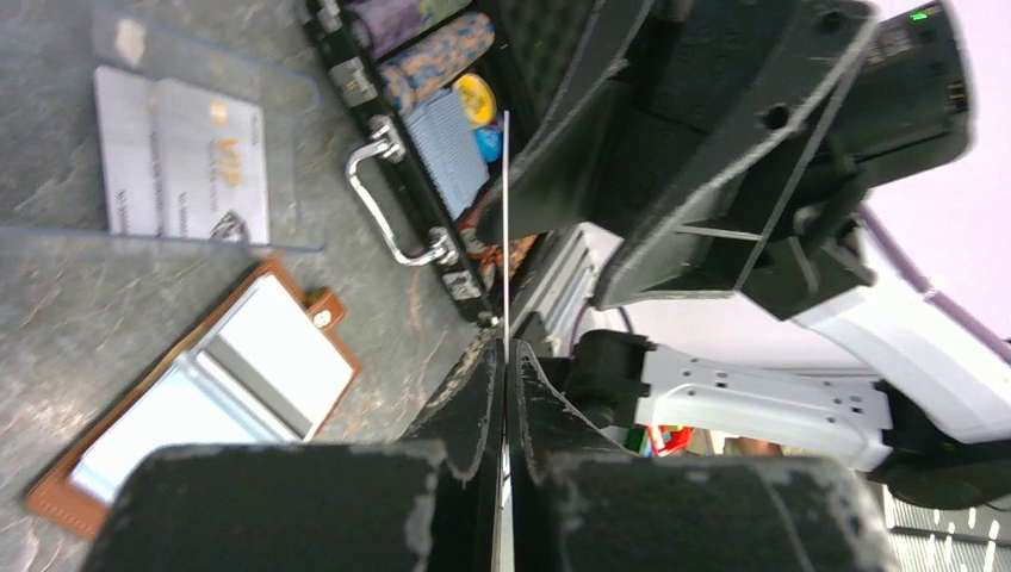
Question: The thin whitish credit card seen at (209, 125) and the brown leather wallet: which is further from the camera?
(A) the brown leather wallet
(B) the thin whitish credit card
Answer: (B)

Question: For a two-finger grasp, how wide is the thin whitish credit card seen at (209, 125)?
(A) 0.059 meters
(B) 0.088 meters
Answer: (A)

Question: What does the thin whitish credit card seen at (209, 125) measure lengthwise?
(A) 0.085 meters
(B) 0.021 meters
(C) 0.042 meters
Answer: (A)

